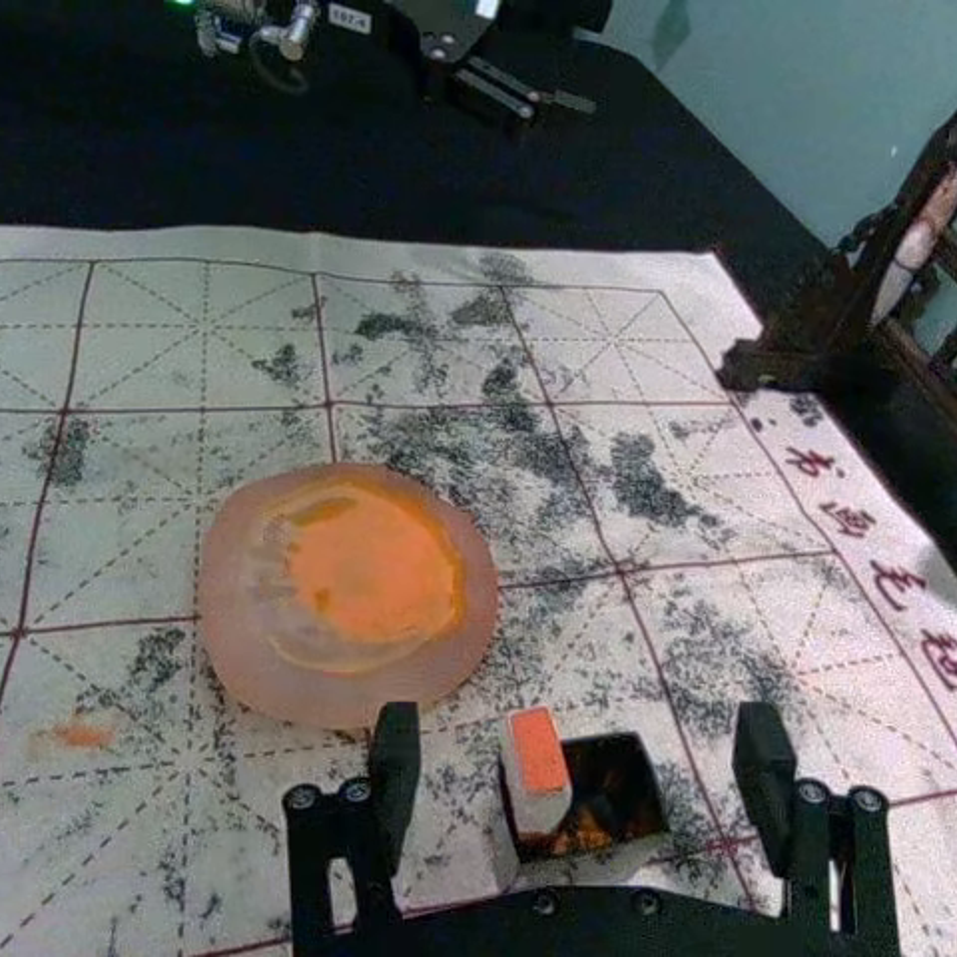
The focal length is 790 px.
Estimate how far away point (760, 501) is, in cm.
34.4
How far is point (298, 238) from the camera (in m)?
0.414
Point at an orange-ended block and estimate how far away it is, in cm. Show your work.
Pixel: (539, 748)
Edge pixels: (530, 711), (548, 793)
Span in pixels = sqrt((548 - 530)**2 + (793 - 711)**2) = 84 px
Actual span ~ 1.7 cm
Depth = focal length * actual span / span in pixels = 790 * 1.7 / 84 = 16.0 cm
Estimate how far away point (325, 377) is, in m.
0.340
